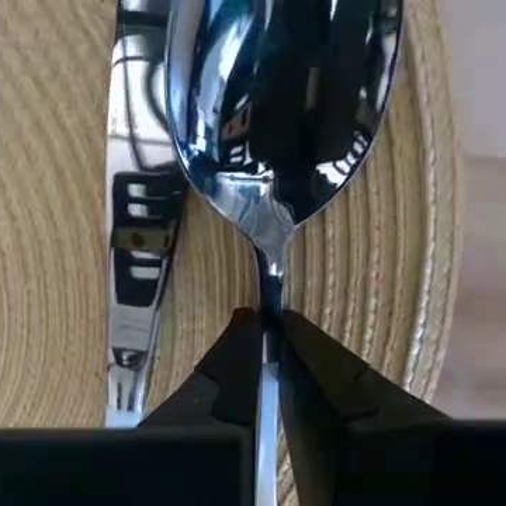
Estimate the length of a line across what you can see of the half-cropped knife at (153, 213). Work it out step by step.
Real span ≈ 1.7 cm
Edge pixels: (107, 213), (182, 213)
Span in pixels = 182 − 107 = 75 px
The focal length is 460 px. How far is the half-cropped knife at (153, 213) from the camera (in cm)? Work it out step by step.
Depth = focal length × real span / span in pixels = 460 × 1.7 / 75 = 10.4 cm
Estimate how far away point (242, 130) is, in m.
0.09
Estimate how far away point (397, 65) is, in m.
0.09
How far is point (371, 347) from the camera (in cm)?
11.0
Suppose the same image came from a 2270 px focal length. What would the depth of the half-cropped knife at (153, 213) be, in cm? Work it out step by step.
Depth = focal length × real span / span in pixels = 2270 × 1.7 / 75 = 51.5 cm
